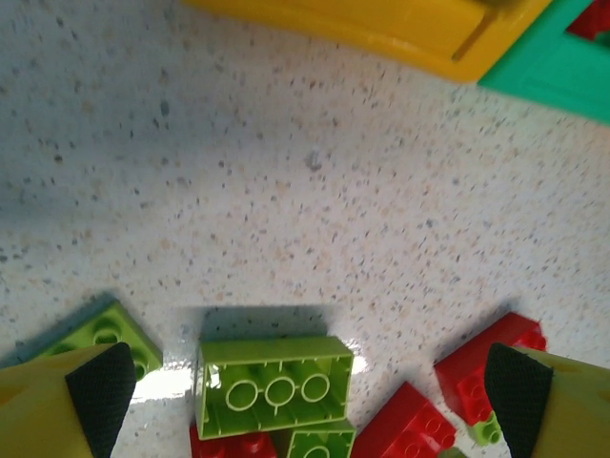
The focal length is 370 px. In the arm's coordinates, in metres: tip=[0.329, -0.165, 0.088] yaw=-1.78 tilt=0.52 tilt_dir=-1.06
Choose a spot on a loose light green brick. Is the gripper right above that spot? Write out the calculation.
Loose light green brick: at (274, 384)
Going straight down, the gripper lands at: (242, 285)
Error right in the picture ≈ 0.009 m
Error up in the picture ≈ -0.040 m
Picture right, in the arm's axes = (cos(yaw), sin(yaw)) = (cos(-1.78), sin(-1.78)) = (-0.208, -0.978)
Picture up, in the arm's axes = (-sin(yaw), cos(yaw)) = (0.978, -0.208)
Move = error right · picture right + error up · picture up = 0.009 · (-0.208, -0.978) + (-0.040) · (0.978, -0.208) = (-0.041, 0.000) m
Target = tip + move = (0.329, -0.165) + (-0.041, 0.000) = (0.288, -0.165) m
Distance to move = √((-0.041)² + 0.000²) = 0.041 m
Lined up (within 0.02 m)? 0.041 ≥ 0.02, so no
